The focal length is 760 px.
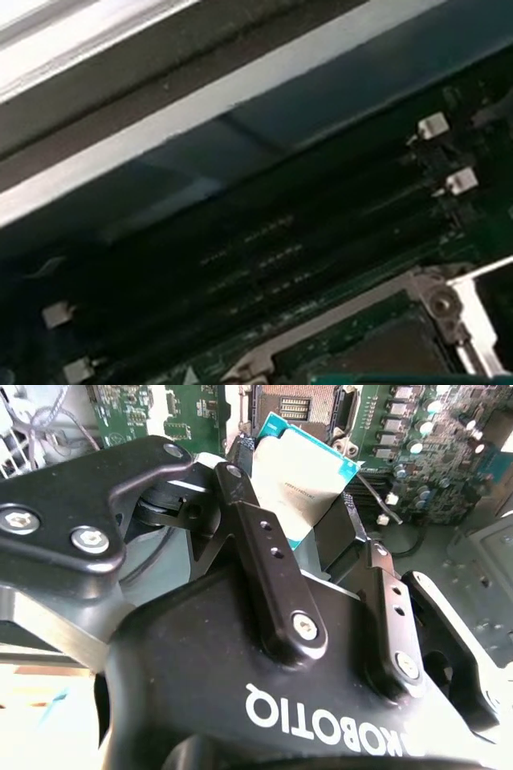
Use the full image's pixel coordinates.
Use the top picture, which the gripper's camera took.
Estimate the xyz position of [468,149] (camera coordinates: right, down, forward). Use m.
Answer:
(0.072, -0.015, 0.251)

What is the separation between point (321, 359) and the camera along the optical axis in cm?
25.7

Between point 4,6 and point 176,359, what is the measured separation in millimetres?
141

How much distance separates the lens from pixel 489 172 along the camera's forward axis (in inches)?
9.93

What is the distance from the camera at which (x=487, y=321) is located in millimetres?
247

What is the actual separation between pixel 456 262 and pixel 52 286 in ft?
0.46

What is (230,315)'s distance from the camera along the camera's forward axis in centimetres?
26.4

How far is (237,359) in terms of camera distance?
26.3 centimetres

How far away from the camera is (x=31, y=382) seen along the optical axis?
0.905 feet

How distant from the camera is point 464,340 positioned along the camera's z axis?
24.8cm

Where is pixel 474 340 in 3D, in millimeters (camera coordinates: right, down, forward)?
(72, 49, 248)

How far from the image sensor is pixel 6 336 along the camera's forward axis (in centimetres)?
27.7

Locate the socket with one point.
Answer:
[374,361]
